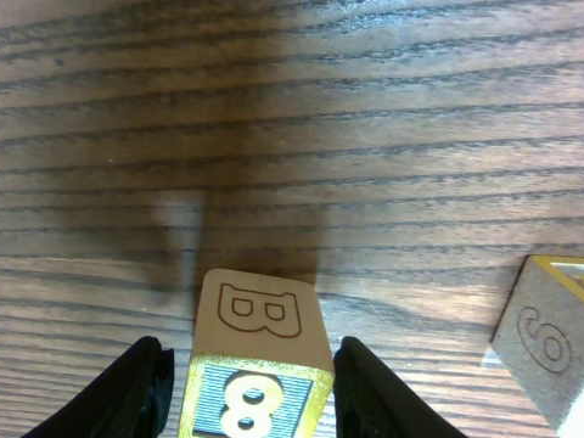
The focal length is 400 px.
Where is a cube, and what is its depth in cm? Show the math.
Location: (260, 359)
Edges: (193, 352), (332, 373)
Size in pixels = √((332 − 193)² + (373 − 352)²) = 141 px
Real size ≈ 2.8 cm
Distance = focal length × real size ÷ size in pixels = 400 × 2.8 ÷ 141 = 7.9 cm
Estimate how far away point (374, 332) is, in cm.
11.2
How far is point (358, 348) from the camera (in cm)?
8.4
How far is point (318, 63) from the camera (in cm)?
8.2
